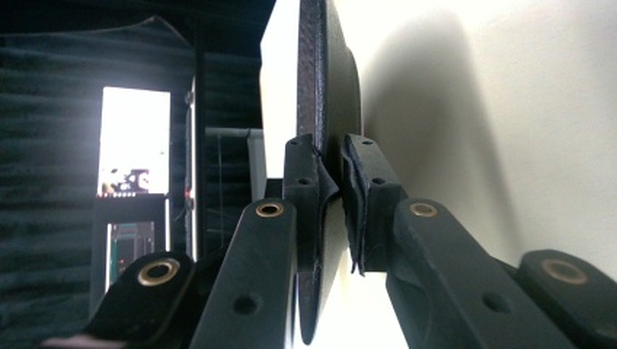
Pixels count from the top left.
Of the pair the plate at <320, 87> and the spot at pixel <51, 138>, the one farther out is the spot at pixel <51, 138>.
The camera is separated from the spot at pixel <425, 236> by 6.8 centimeters.
Out of the spot at pixel <141, 131> and the spot at pixel <281, 207>, closest to the camera is the spot at pixel <281, 207>.
The distance from the plate at <320, 87> to the spot at pixel <184, 69> is 214.0 centimeters.
Measured from the camera, the closer of the spot at pixel <184, 69> and the spot at pixel <578, 157> is the spot at pixel <578, 157>.
The camera depth at the spot at pixel <447, 282> is 5.6 centimeters.
The estimated distance from the spot at pixel <141, 131> to the spot at pixel <447, 282> is 203.2 centimeters.
